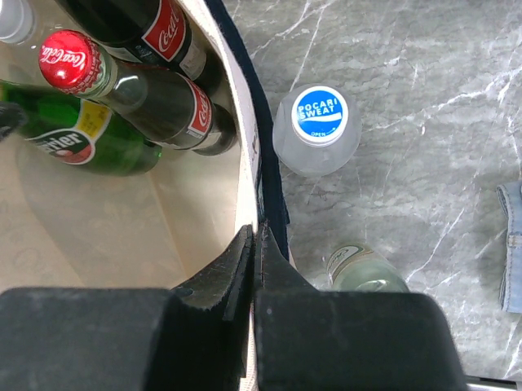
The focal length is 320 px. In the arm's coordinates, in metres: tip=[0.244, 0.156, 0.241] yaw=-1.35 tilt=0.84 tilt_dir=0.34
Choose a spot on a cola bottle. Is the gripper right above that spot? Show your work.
Cola bottle: at (167, 107)
Going straight down, the gripper lands at: (291, 201)
Offset right in the image: about -0.070 m
Offset up in the image: about 0.072 m
Image right, in the arm's axes = (cos(yaw), sin(yaw)) = (cos(-1.35), sin(-1.35)) = (0.219, -0.976)
Image up, in the arm's axes = (-sin(yaw), cos(yaw)) = (0.976, 0.219)
Move = offset right * image right + offset up * image up = -0.070 * (0.219, -0.976) + 0.072 * (0.976, 0.219) = (0.055, 0.084) m
Target = tip + move = (0.244, 0.156) + (0.055, 0.084) = (0.299, 0.240) m
Distance to move = sqrt(0.055^2 + 0.084^2) = 0.100 m
Lined up (within 0.02 m)? 0.100 >= 0.02, so no
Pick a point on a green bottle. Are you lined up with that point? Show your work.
Green bottle: at (71, 128)
Going straight down, the gripper lands at: (291, 201)
Offset right in the image: about -0.141 m
Offset up in the image: about 0.060 m
Image right, in the arm's axes = (cos(yaw), sin(yaw)) = (cos(-1.35), sin(-1.35)) = (0.219, -0.976)
Image up, in the arm's axes = (-sin(yaw), cos(yaw)) = (0.976, 0.219)
Move = offset right * image right + offset up * image up = -0.141 * (0.219, -0.976) + 0.060 * (0.976, 0.219) = (0.028, 0.151) m
Target = tip + move = (0.244, 0.156) + (0.028, 0.151) = (0.272, 0.307) m
Distance to move = sqrt(0.028^2 + 0.151^2) = 0.154 m
Lined up (within 0.02 m)? 0.154 >= 0.02, so no
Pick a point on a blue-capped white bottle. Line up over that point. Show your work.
Blue-capped white bottle: at (318, 125)
Going straight down, the gripper lands at: (291, 201)
Offset right in the image: about 0.028 m
Offset up in the image: about 0.053 m
Image right, in the arm's axes = (cos(yaw), sin(yaw)) = (cos(-1.35), sin(-1.35)) = (0.219, -0.976)
Image up, in the arm's axes = (-sin(yaw), cos(yaw)) = (0.976, 0.219)
Move = offset right * image right + offset up * image up = 0.028 * (0.219, -0.976) + 0.053 * (0.976, 0.219) = (0.058, -0.016) m
Target = tip + move = (0.244, 0.156) + (0.058, -0.016) = (0.302, 0.140) m
Distance to move = sqrt(0.058^2 + (-0.016)^2) = 0.060 m
Lined up before the move (within 0.02 m)? 0.060 >= 0.02, so no
